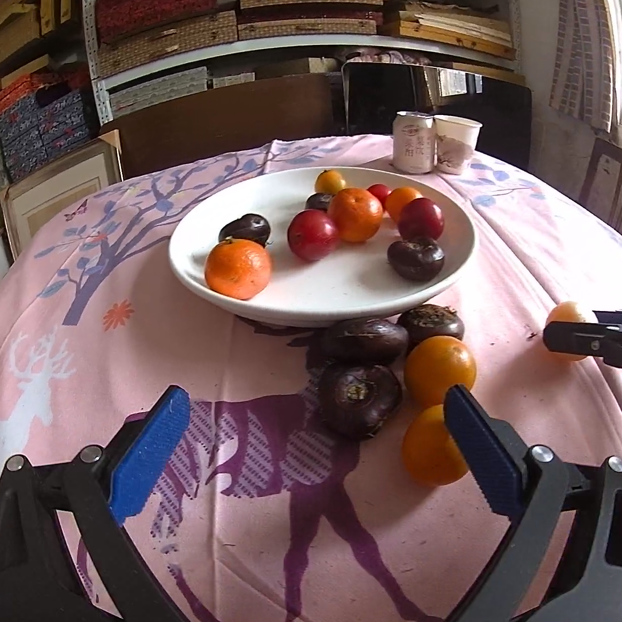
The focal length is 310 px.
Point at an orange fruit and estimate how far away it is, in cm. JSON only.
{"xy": [237, 265], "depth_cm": 18.7}
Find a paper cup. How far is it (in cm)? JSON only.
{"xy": [456, 134], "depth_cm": 36.6}
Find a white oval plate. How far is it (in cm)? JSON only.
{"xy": [352, 283], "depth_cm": 22.2}
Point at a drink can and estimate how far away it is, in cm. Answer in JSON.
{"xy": [414, 134], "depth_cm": 37.7}
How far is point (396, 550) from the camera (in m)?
0.099
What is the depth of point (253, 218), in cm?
23.2
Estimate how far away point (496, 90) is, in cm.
95.3
